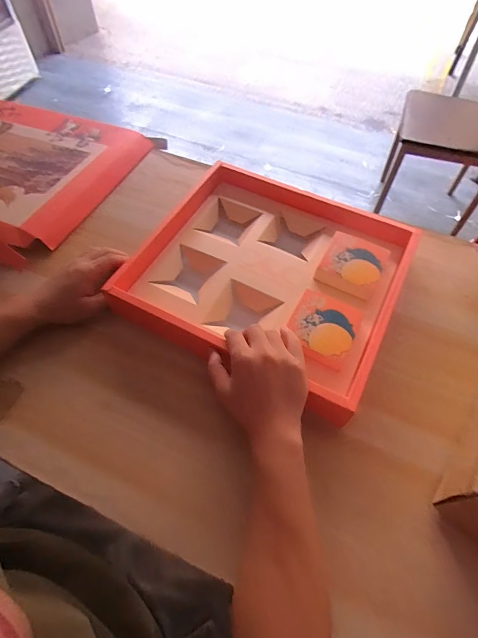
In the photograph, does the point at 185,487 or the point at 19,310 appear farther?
the point at 19,310

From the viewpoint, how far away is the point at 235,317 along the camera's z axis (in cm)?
54.0

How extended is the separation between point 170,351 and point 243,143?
186.1 cm

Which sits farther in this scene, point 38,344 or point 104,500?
point 38,344

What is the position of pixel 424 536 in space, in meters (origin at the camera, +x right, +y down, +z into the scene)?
(0.200, 0.235, 0.400)

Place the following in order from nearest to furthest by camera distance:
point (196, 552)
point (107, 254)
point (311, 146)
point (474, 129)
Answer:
point (196, 552)
point (107, 254)
point (474, 129)
point (311, 146)

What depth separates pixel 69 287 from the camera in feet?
1.705

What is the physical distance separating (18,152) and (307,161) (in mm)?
1589

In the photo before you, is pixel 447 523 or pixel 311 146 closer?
pixel 447 523

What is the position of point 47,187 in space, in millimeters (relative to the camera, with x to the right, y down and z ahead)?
(-339, -232, 655)

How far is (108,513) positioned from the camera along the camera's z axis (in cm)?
41.4

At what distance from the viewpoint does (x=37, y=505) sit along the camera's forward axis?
0.532 meters

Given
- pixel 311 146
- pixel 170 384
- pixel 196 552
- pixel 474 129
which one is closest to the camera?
pixel 196 552

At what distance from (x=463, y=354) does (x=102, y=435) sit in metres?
0.502

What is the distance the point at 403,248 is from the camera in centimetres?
57.1

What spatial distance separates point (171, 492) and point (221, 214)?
455mm

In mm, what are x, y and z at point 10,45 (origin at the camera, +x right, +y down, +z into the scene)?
(-1158, -1382, 1872)

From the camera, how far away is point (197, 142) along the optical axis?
208.1cm

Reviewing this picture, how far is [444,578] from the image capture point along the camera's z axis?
384mm

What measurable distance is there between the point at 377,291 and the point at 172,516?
1.303ft

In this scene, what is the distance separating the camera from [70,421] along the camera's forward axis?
473 millimetres

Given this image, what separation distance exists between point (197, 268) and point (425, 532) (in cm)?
45.5

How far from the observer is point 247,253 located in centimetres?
58.5
